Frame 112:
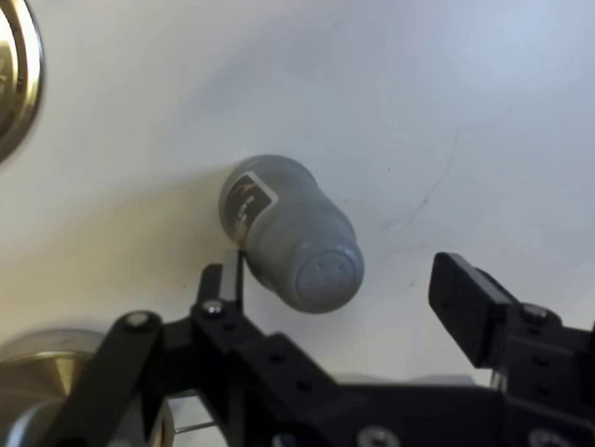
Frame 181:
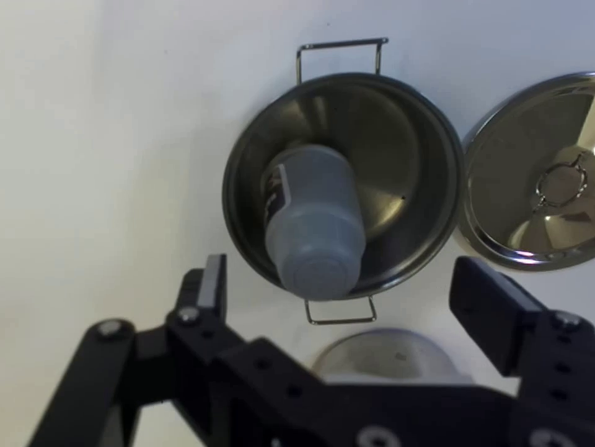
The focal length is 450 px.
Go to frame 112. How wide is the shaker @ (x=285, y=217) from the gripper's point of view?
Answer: About 34 millimetres across.
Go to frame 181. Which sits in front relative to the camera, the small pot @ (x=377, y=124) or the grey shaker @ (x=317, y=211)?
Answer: The grey shaker is the nearer one.
